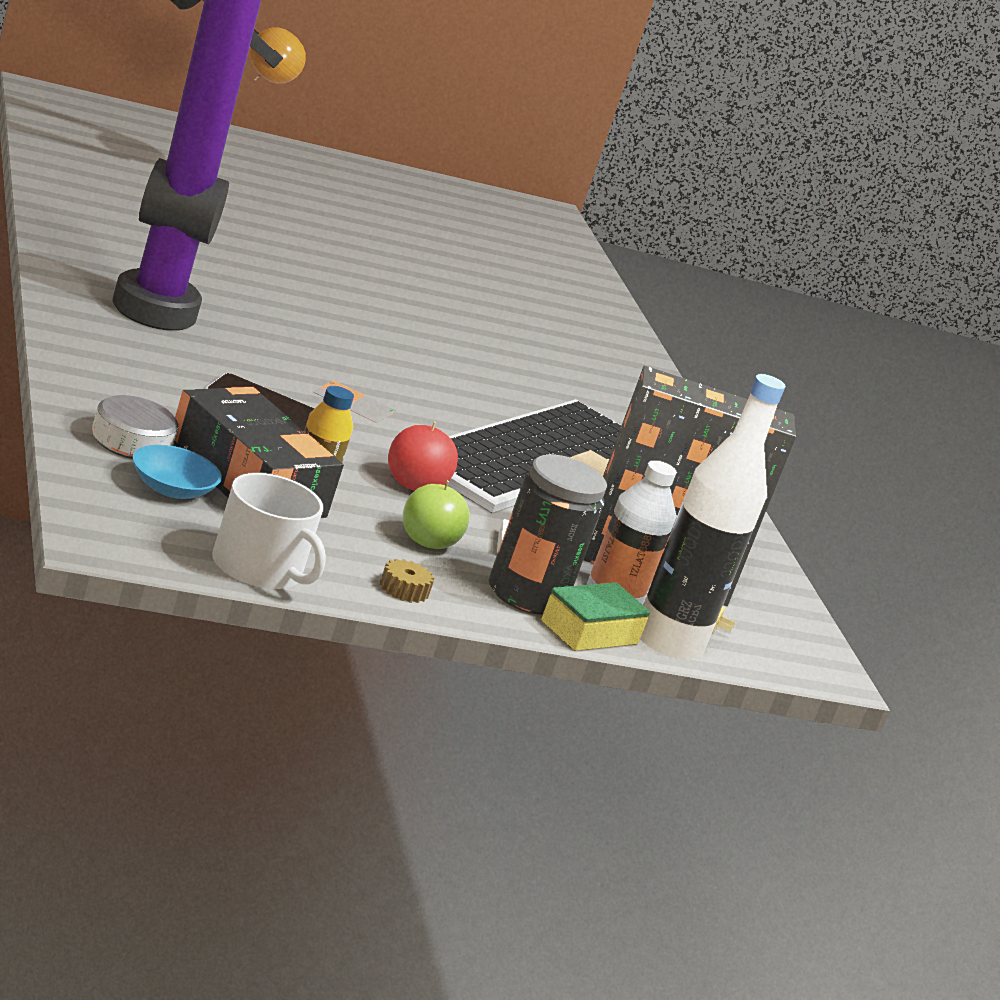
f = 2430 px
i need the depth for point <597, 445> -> The camera is 9.4 feet from point <597, 445>.
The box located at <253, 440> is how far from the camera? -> 8.1 feet or so.
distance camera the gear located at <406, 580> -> The camera is 7.8 feet from the gear located at <406, 580>.
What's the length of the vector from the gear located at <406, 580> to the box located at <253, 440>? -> Around 0.7 feet, point to point.
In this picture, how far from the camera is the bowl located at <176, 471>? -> Looks like 8.1 feet.
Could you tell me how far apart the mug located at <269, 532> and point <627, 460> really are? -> Roughly 1.4 feet in a straight line.
